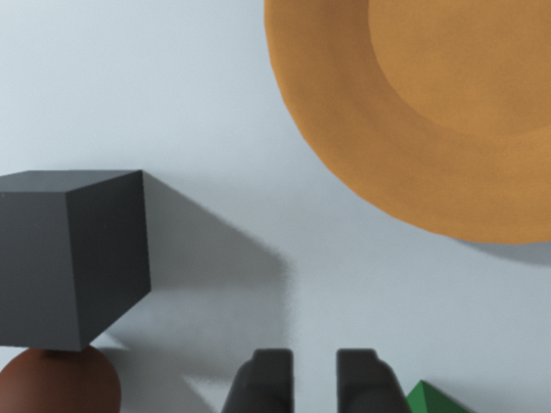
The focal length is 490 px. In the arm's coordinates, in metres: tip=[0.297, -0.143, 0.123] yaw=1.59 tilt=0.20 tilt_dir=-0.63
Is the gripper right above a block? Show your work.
Block: pixel (56, 255)
Going straight down, the gripper lands at: (339, 274)
Error right in the image ≈ -0.086 m
Error up in the image ≈ 0.023 m
Image right, in the arm's axes = (cos(yaw), sin(yaw)) = (cos(1.59), sin(1.59)) = (-0.019, 1.000)
Image up, in the arm's axes = (-sin(yaw), cos(yaw)) = (-1.000, -0.019)
Move = error right * image right + error up * image up = -0.086 * (-0.019, 1.000) + 0.023 * (-1.000, -0.019) = (-0.021, -0.086) m
Target = tip + move = (0.297, -0.143) + (-0.021, -0.086) = (0.276, -0.229) m
Length of the move = sqrt((-0.021)^2 + (-0.086)^2) = 0.089 m
Lined up (within 0.02 m)? 0.089 >= 0.02, so no
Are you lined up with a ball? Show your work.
Ball: pixel (56, 385)
Going straight down, the gripper lands at: (339, 274)
Error right in the image ≈ -0.101 m
Error up in the image ≈ -0.032 m
Image right, in the arm's axes = (cos(yaw), sin(yaw)) = (cos(1.59), sin(1.59)) = (-0.019, 1.000)
Image up, in the arm's axes = (-sin(yaw), cos(yaw)) = (-1.000, -0.019)
Move = error right * image right + error up * image up = -0.101 * (-0.019, 1.000) + (-0.032) * (-1.000, -0.019) = (0.034, -0.100) m
Target = tip + move = (0.297, -0.143) + (0.034, -0.100) = (0.331, -0.243) m
Length of the move = sqrt(0.034^2 + (-0.100)^2) = 0.106 m
Lined up (within 0.02 m)? 0.106 >= 0.02, so no
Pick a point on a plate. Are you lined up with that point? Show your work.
Plate: pixel (445, 80)
Going straight down, the gripper lands at: (339, 274)
Error right in the image ≈ 0.039 m
Error up in the image ≈ 0.074 m
Image right, in the arm's axes = (cos(yaw), sin(yaw)) = (cos(1.59), sin(1.59)) = (-0.019, 1.000)
Image up, in the arm's axes = (-sin(yaw), cos(yaw)) = (-1.000, -0.019)
Move = error right * image right + error up * image up = 0.039 * (-0.019, 1.000) + 0.074 * (-1.000, -0.019) = (-0.075, 0.038) m
Target = tip + move = (0.297, -0.143) + (-0.075, 0.038) = (0.222, -0.105) m
Length of the move = sqrt((-0.075)^2 + 0.038^2) = 0.084 m
Lined up (within 0.02 m)? 0.084 >= 0.02, so no
